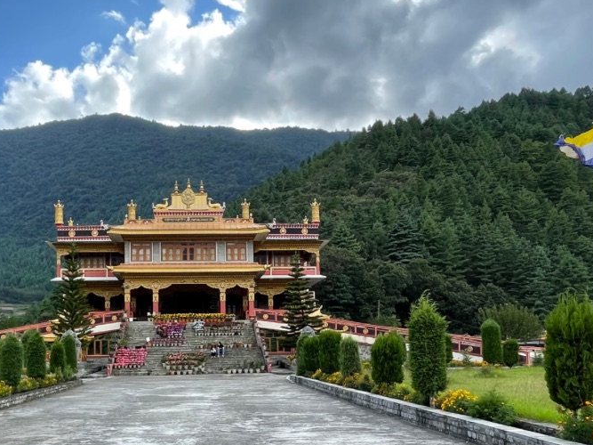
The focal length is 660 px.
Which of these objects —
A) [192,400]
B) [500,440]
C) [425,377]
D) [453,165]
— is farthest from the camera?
[453,165]

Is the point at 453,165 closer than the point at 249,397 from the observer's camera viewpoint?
No

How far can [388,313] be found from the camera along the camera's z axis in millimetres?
46352

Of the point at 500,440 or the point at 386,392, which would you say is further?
the point at 386,392

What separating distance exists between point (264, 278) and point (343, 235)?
16128 millimetres

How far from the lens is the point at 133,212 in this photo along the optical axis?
38728mm

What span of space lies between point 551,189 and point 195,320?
50196mm

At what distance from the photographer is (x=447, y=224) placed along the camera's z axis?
56.6 meters

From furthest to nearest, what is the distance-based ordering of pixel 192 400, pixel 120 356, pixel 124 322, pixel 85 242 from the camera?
pixel 85 242
pixel 124 322
pixel 120 356
pixel 192 400

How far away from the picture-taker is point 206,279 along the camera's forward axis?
120 ft

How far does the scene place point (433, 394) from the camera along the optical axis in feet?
37.5

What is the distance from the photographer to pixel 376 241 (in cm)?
5521

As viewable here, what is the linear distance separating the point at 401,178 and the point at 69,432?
67.1m

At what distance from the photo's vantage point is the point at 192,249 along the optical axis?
38.2 meters

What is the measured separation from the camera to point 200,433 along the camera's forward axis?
31.4 feet

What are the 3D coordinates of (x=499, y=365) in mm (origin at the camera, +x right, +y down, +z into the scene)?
(7259, 5199, 24829)

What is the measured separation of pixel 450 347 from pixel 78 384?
547 inches

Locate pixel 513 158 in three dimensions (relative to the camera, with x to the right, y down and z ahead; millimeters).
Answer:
(24083, -7086, 77800)

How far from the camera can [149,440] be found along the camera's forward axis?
8.97 meters

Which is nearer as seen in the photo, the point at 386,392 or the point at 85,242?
the point at 386,392

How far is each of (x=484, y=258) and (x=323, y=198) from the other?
68.8 feet

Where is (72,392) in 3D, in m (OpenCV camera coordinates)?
(-6.60, 5.03, 18.63)

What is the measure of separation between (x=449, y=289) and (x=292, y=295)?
20978 mm
